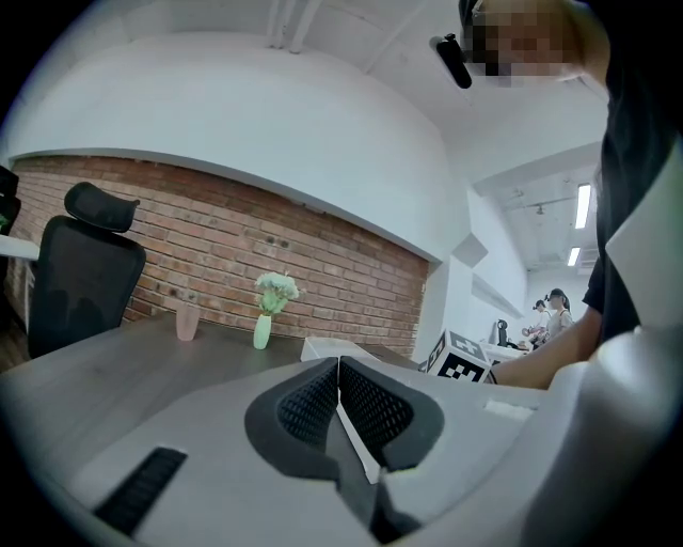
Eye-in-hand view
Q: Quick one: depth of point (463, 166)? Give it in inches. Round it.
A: roughly 45 inches
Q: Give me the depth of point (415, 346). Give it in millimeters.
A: roughly 1129 millimeters
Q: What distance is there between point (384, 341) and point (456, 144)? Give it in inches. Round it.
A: roughly 81 inches
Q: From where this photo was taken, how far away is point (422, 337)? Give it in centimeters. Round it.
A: roughly 111 centimeters
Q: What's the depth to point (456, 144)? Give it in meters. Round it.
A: roughly 1.21 meters
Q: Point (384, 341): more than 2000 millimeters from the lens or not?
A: nope
